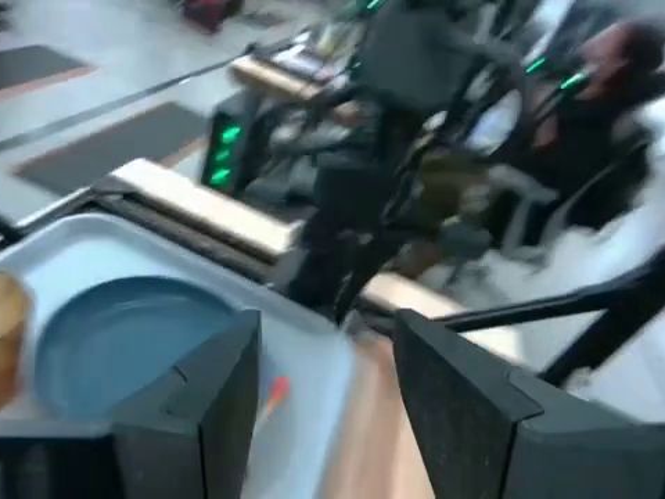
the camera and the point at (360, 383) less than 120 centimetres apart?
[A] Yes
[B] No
A
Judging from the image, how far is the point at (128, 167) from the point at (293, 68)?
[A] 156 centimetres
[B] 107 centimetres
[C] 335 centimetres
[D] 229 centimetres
B
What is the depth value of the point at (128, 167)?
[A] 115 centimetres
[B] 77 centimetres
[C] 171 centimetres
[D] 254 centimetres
B
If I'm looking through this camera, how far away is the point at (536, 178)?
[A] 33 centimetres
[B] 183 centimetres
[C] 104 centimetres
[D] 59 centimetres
B
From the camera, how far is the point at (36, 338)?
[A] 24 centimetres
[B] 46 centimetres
B
